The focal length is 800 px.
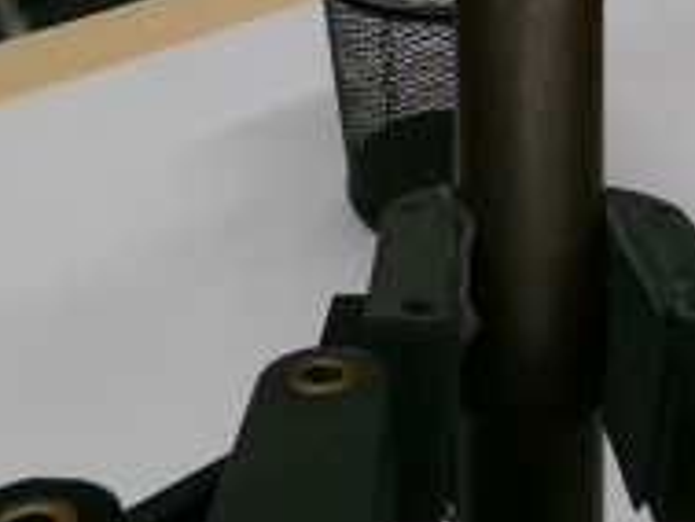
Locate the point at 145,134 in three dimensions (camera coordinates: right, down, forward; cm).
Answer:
(-8.5, -5.5, 36.2)

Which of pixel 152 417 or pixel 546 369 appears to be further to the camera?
pixel 152 417

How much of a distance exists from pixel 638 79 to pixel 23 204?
0.27m

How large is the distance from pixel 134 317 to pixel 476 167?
218 mm

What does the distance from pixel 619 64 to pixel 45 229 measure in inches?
10.13

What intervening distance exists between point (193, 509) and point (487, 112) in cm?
4.9

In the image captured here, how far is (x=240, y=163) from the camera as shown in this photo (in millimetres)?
340

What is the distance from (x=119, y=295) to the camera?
0.29m

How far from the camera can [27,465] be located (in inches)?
9.80

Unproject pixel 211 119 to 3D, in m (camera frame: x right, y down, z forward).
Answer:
(-0.058, -0.062, 0.364)

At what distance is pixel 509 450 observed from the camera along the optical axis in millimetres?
88

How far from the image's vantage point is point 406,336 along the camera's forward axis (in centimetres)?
7.1

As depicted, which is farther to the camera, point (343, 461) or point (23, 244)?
point (23, 244)

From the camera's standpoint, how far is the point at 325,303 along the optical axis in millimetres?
280

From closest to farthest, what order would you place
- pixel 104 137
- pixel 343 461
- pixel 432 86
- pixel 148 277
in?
1. pixel 343 461
2. pixel 432 86
3. pixel 148 277
4. pixel 104 137

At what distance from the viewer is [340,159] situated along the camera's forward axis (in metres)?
0.34

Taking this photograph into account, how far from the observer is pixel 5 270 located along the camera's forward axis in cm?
31.0

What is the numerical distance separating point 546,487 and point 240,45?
1.165 feet

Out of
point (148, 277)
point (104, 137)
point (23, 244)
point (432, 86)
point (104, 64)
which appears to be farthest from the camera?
point (104, 64)

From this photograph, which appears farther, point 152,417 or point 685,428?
point 152,417

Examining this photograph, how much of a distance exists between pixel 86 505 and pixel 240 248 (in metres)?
0.24

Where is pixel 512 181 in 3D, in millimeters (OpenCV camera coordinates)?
(18, -9, 85)

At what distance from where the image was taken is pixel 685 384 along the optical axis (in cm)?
6.8
